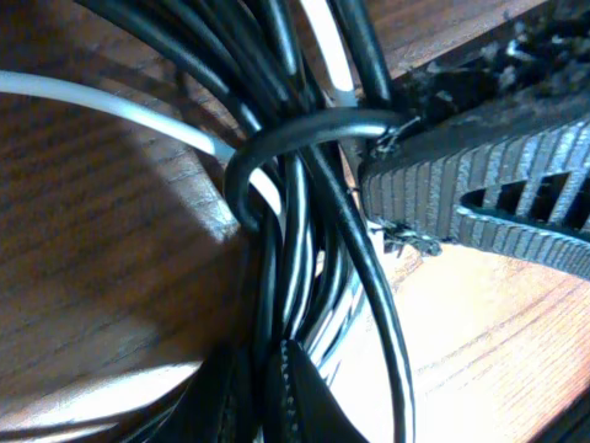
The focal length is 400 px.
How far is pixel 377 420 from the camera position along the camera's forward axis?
0.154 metres

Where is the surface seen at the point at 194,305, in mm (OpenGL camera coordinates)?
(-24, -20, -92)

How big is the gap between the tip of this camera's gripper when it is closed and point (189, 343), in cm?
1.7

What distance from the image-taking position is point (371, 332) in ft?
0.433

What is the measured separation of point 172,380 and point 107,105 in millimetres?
67

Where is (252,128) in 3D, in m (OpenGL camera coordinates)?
(-0.008, 0.017, -0.073)

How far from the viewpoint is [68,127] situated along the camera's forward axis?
6.6 cm

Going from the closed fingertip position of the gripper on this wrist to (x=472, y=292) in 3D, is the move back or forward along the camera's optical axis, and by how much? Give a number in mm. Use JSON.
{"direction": "forward", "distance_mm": 61}

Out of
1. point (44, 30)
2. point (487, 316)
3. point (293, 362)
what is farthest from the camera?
point (487, 316)

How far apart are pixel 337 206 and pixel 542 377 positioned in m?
0.209

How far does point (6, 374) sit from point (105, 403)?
0.023 metres

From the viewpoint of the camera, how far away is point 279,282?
0.088 m

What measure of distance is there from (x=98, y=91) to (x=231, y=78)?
0.023m

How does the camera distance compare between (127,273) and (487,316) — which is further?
(487,316)

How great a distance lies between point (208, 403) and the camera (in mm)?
64

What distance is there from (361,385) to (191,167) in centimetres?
10.0

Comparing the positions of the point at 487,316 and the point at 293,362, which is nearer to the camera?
the point at 293,362

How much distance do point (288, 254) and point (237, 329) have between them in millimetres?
29

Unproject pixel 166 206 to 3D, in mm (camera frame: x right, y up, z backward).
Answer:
(-27, 3, -80)

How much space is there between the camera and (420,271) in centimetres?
13.4

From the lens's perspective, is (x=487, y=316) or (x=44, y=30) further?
(x=487, y=316)

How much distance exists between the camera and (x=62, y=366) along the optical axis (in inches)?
3.15

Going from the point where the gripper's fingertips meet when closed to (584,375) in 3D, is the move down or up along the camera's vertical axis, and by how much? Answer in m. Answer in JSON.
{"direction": "down", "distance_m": 0.061}

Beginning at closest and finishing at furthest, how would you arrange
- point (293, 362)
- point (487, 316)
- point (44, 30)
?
point (44, 30)
point (293, 362)
point (487, 316)

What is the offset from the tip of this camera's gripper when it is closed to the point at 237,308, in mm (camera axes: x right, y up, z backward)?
(-5, 12, -5)

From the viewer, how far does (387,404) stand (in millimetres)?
153

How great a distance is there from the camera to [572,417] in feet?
0.872
